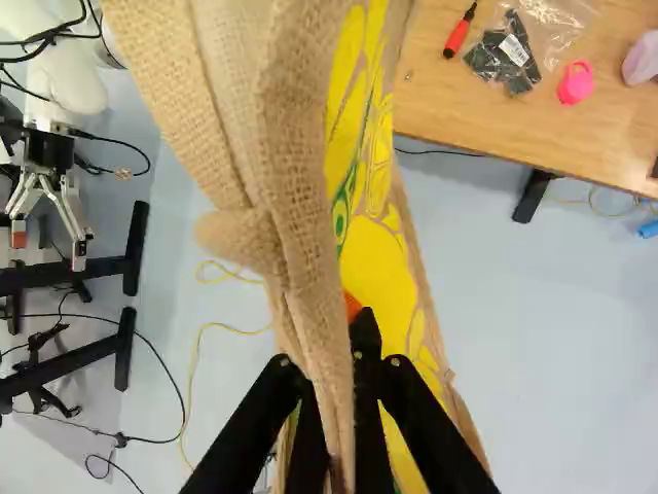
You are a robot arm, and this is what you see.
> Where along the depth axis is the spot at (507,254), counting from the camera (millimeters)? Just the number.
1117
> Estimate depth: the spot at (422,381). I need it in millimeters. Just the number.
114
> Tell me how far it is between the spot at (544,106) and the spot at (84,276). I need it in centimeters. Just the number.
185.5
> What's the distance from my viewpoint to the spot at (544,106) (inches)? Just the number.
18.3
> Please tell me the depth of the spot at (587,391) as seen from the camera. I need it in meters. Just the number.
1.113
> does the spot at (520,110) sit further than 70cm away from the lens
No.
